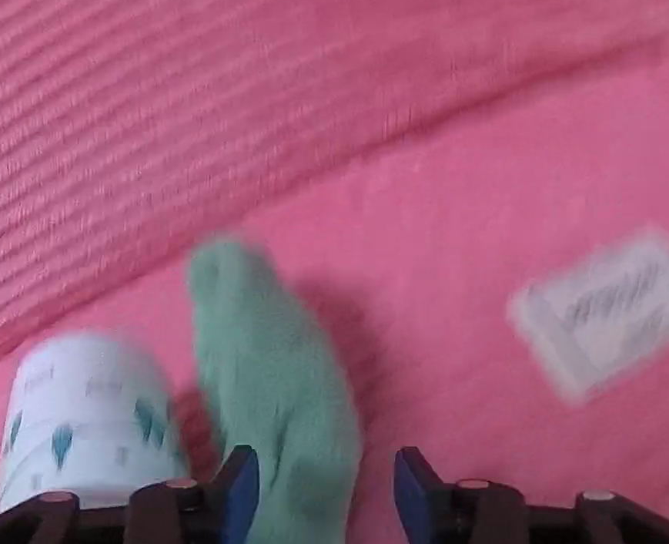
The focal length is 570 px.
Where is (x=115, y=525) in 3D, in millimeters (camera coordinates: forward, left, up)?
(85, 37, -42)

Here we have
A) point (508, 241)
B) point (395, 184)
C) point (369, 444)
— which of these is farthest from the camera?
point (395, 184)

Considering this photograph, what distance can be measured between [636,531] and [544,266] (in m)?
0.175

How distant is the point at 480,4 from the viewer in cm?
38.4

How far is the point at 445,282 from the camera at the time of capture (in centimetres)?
26.1

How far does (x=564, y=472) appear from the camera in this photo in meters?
0.158

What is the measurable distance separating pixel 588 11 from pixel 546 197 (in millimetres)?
221

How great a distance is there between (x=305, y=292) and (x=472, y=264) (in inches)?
3.59

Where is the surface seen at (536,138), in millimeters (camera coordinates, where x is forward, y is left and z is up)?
(334, -124, 84)

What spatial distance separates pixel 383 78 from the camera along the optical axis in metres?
0.396

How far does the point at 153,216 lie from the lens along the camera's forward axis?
16.15 inches

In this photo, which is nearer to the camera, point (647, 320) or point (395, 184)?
point (647, 320)

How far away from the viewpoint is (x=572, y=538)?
0.269 feet

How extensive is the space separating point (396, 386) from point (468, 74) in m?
0.271

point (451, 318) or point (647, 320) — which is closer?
point (647, 320)

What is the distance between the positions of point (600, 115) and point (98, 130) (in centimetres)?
34.0

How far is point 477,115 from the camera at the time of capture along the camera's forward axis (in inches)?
15.63

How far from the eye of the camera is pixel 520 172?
1.014 feet

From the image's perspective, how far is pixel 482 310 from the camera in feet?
0.766

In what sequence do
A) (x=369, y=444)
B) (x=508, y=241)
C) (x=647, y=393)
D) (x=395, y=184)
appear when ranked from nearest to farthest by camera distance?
(x=647, y=393) < (x=369, y=444) < (x=508, y=241) < (x=395, y=184)

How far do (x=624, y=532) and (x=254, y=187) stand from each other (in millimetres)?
366

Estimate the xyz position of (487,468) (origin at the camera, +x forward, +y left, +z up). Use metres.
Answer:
(0.172, -0.049, -0.062)
